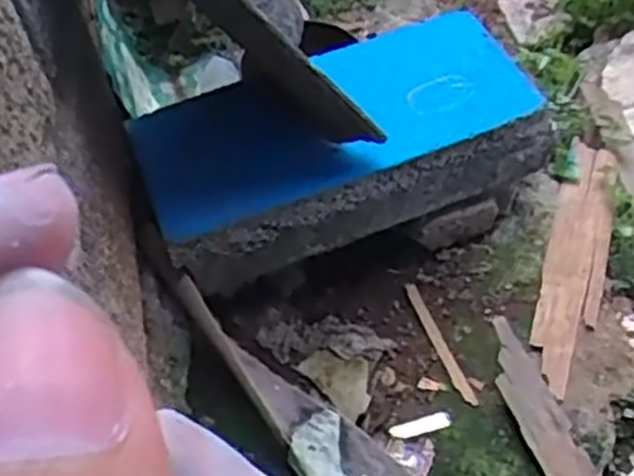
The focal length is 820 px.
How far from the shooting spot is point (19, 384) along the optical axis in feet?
0.207

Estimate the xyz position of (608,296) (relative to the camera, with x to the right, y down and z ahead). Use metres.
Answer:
(0.302, 0.061, 0.845)

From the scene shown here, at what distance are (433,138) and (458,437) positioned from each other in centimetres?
27.8

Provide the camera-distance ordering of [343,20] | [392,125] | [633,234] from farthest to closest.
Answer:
[343,20], [633,234], [392,125]

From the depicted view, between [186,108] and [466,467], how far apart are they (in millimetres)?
456

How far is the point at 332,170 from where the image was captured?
2.487 ft

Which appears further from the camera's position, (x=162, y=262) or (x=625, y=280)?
(x=625, y=280)

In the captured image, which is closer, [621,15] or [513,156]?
[513,156]

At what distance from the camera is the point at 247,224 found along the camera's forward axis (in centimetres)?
74.4

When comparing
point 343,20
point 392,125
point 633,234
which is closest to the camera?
point 392,125

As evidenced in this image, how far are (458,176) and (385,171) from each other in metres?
0.086

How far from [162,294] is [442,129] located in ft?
1.011

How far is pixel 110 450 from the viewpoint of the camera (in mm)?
64

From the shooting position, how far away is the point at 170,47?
43.27 inches

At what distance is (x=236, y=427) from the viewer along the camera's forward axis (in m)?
0.743

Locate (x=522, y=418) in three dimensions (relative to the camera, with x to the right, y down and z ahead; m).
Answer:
(0.184, 0.162, 0.733)

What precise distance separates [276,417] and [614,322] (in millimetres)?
352

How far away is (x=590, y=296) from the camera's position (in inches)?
32.04

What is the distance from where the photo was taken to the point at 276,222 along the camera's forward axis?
29.48 inches

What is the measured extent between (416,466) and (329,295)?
0.654 ft

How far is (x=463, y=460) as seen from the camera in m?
0.740

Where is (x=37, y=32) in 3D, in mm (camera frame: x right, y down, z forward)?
(-195, -144, 579)

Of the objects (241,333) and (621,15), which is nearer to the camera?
(241,333)
